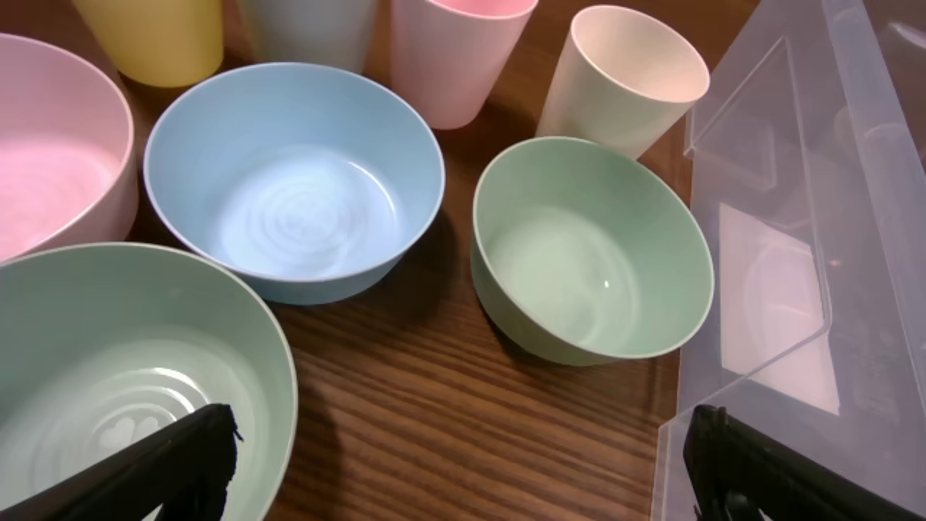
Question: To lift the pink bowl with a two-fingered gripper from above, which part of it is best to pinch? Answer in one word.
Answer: Rim

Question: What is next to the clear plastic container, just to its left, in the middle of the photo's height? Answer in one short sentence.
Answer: A green bowl is just to the left of the clear plastic container.

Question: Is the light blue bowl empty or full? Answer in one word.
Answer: Empty

Question: you're the gripper. is the light blue bowl located at (292, 183) less than 0.08 meters from your fingertips? Yes or no?
Answer: No.

